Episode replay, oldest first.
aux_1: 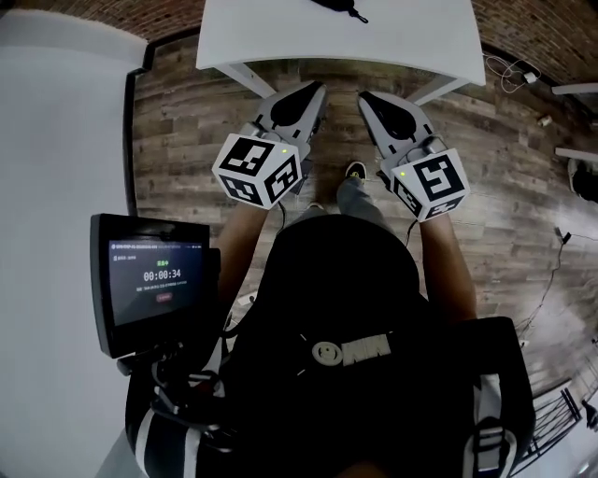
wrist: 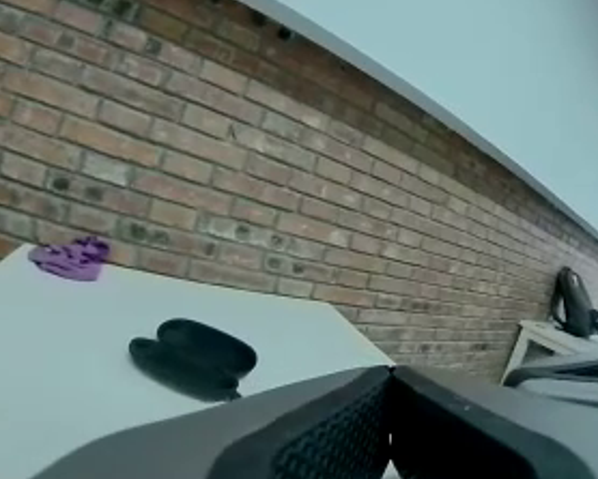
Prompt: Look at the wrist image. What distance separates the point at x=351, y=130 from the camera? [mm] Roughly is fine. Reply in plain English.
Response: Roughly 900 millimetres.

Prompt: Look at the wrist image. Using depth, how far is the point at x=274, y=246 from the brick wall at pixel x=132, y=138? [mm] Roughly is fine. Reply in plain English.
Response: About 441 millimetres.

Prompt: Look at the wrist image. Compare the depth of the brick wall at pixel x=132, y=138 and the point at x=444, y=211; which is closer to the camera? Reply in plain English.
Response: Should be the brick wall at pixel x=132, y=138.

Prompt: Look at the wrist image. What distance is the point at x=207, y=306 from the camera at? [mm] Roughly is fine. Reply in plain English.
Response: Roughly 739 millimetres.

